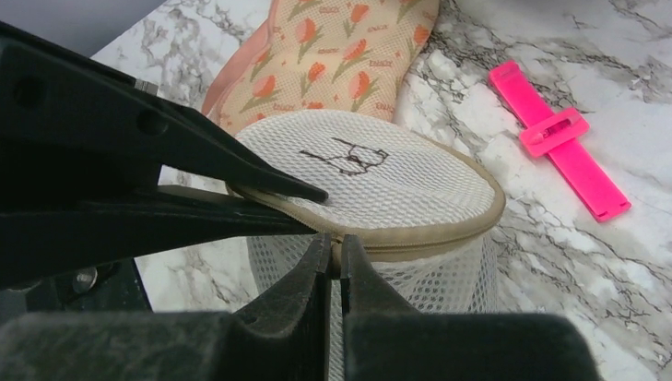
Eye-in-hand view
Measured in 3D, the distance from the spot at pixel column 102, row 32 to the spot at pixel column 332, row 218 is 61.5 cm.
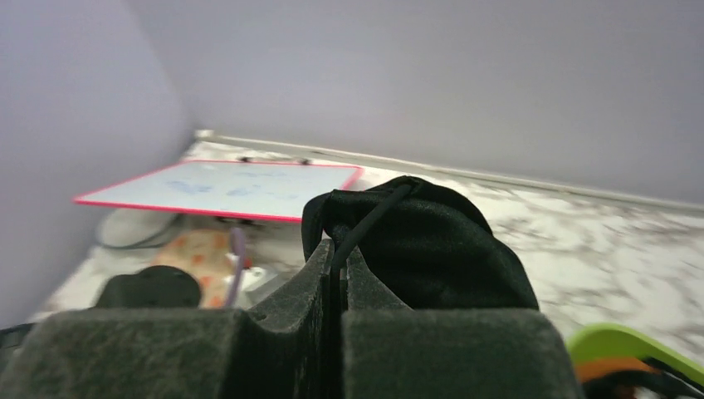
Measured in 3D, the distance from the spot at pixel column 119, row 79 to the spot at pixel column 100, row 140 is 13.4 cm.
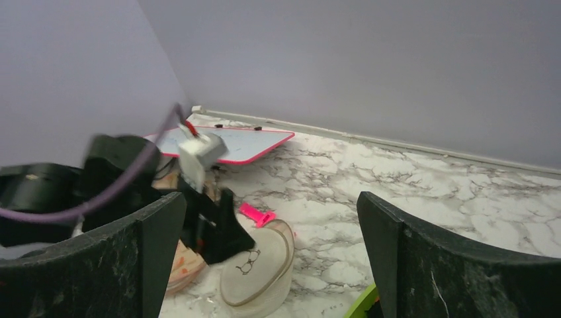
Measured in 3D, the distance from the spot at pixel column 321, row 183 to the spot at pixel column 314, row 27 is 37.8 cm.
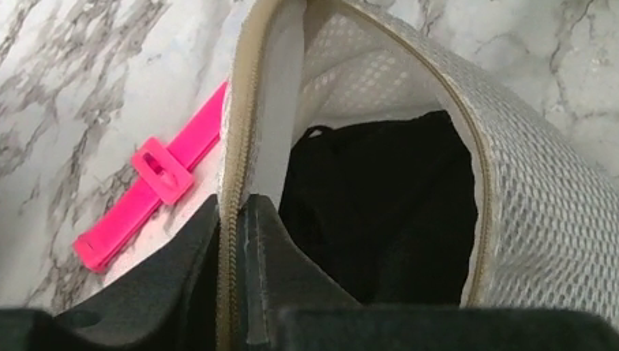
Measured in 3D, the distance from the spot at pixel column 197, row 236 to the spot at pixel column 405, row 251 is 16.2 cm.
